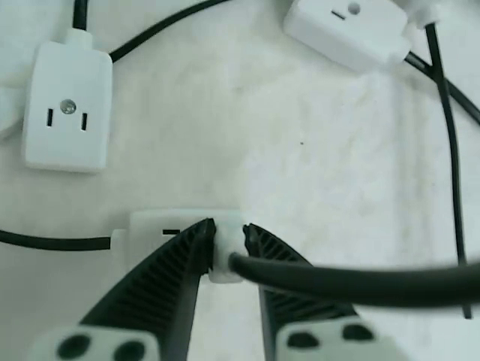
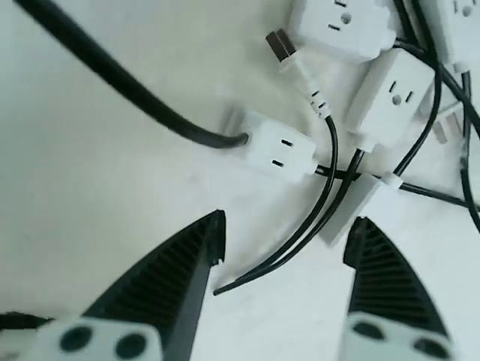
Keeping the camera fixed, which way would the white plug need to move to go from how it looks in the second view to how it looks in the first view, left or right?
left
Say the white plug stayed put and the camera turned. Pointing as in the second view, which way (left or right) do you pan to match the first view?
right
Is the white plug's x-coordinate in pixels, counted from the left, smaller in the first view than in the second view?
yes
